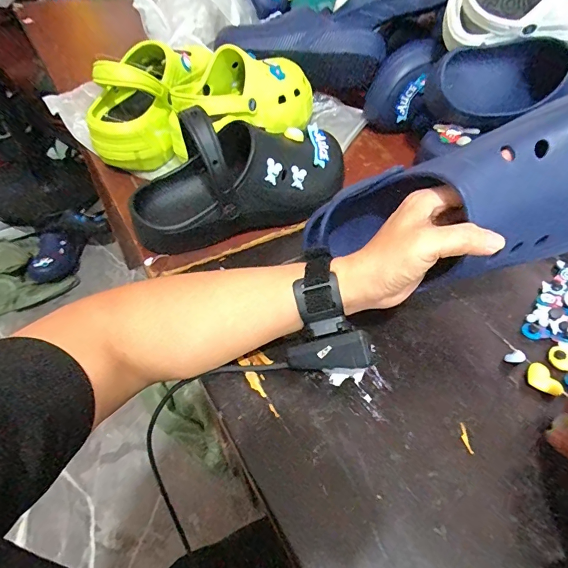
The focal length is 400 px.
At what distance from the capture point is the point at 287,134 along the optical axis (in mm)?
506

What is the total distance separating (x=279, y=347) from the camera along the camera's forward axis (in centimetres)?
37.8

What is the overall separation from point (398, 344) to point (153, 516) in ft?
3.219

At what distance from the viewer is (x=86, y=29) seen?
100.7 cm

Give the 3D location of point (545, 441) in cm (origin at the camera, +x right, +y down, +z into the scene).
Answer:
(21.6, 13.0, 31.2)

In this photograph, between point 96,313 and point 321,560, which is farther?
point 96,313

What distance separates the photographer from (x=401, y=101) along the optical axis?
60.2 centimetres

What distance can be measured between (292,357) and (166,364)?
103 millimetres

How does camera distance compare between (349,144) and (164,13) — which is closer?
(349,144)

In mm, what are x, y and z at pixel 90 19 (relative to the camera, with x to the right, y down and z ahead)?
(-459, -629, 1001)

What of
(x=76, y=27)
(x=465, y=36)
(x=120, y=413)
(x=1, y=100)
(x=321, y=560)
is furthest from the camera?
(x=1, y=100)

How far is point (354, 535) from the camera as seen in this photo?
0.275 m

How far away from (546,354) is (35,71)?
194.1 centimetres

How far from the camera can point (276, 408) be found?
339 mm

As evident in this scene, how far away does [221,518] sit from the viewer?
3.431ft

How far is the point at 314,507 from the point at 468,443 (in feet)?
0.448

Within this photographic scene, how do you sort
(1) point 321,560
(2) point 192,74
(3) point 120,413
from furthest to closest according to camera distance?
(3) point 120,413 → (2) point 192,74 → (1) point 321,560

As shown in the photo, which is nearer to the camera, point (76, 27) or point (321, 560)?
point (321, 560)

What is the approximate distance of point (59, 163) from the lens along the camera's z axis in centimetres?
190.1

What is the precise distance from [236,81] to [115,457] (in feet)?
3.396

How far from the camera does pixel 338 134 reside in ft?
2.069

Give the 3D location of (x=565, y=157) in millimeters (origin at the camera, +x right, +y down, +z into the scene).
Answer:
(206, -92, 282)

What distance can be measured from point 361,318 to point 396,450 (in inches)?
4.97
